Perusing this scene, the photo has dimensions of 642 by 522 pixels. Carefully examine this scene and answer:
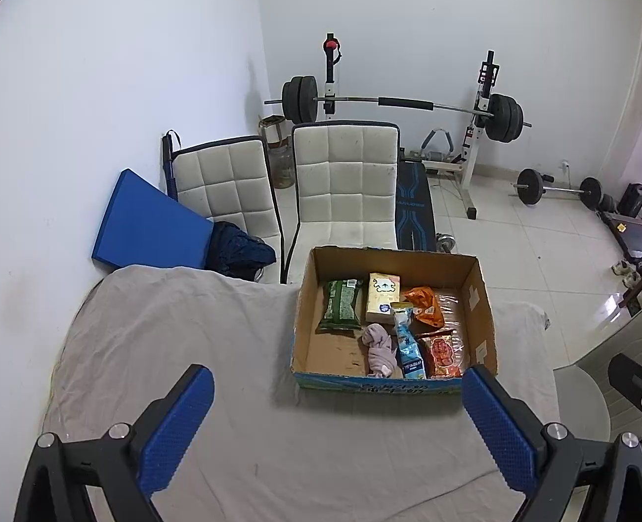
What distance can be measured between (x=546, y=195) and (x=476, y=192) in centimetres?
77.3

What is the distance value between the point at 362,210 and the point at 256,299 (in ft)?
2.36

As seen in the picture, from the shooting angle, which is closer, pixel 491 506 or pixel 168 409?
pixel 168 409

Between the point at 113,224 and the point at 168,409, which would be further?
the point at 113,224

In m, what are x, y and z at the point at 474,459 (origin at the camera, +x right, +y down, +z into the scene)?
(0.267, 0.347, 0.399)

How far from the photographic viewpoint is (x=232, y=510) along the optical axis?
368 millimetres

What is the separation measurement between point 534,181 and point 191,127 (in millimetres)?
2292

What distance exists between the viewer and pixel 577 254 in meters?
1.62

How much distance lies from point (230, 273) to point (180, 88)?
79.6cm

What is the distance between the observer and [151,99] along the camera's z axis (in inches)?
33.63

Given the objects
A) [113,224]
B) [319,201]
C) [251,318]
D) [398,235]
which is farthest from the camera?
[398,235]

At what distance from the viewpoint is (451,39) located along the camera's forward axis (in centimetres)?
148.8

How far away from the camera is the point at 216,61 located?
1.22 meters

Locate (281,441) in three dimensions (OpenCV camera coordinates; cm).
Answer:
(-7.2, 31.2, 45.9)

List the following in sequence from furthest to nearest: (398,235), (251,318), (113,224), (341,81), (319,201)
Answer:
(341,81) → (398,235) → (319,201) → (113,224) → (251,318)

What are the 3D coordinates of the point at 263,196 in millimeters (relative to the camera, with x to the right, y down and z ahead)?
(-222, -248, 1135)

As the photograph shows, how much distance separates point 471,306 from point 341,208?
78.3 cm

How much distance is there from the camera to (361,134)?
40.90 inches

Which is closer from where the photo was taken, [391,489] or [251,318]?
[391,489]

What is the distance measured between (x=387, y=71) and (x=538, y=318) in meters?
1.88

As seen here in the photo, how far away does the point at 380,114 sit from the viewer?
1.98 meters

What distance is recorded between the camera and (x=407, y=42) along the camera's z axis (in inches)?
62.11

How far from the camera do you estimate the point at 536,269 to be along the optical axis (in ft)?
5.13
